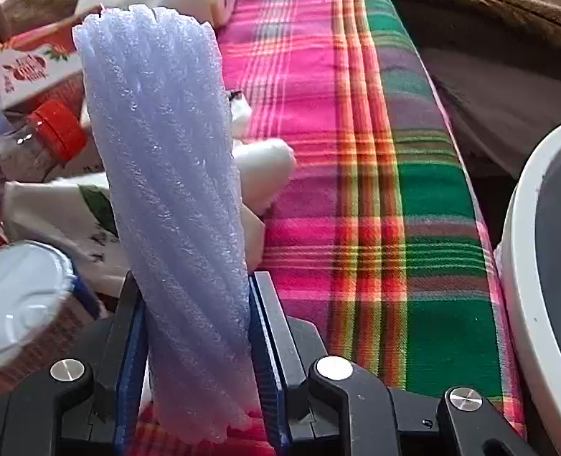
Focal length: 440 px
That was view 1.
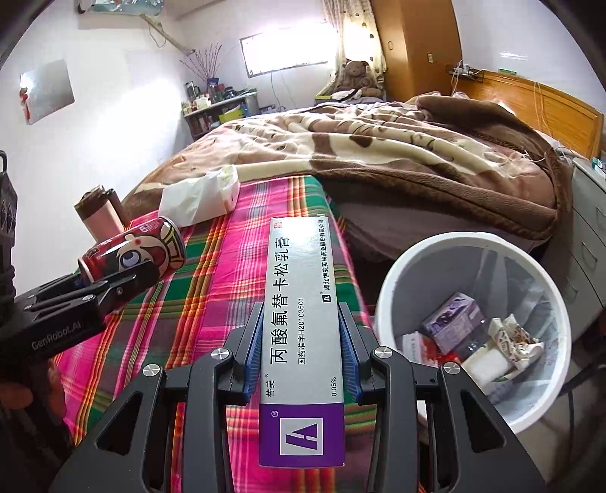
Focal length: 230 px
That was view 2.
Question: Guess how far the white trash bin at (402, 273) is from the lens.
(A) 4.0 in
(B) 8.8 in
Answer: (B) 8.8 in

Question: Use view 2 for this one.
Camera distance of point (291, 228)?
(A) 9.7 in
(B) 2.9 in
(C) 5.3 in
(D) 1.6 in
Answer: (C) 5.3 in

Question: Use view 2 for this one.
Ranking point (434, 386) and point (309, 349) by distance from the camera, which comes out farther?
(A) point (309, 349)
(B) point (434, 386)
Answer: (A) point (309, 349)

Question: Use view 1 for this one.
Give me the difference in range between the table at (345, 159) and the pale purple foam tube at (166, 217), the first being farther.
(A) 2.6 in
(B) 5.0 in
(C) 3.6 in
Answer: (B) 5.0 in

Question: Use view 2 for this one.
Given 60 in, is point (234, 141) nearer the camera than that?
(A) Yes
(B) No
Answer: (A) Yes

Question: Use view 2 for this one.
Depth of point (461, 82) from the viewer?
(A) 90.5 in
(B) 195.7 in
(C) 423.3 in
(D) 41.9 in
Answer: (D) 41.9 in

